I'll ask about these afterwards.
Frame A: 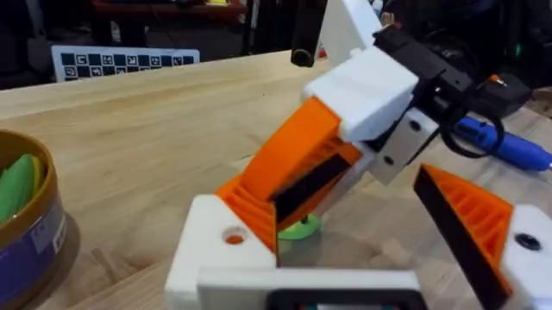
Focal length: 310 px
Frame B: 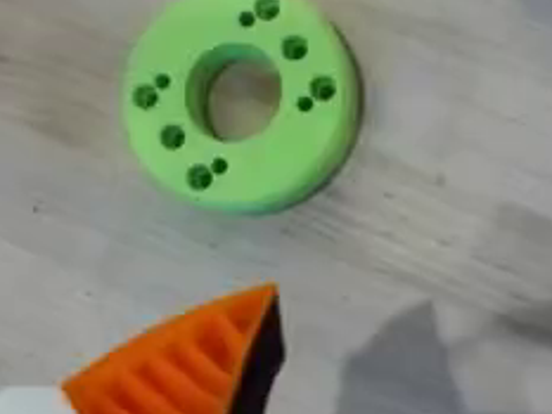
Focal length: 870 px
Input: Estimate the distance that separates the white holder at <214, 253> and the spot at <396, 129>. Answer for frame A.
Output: 13.5 centimeters
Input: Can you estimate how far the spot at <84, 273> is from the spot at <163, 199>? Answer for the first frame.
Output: 10.9 centimeters
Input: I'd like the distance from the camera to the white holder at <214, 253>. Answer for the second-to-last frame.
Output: 10.9 centimeters
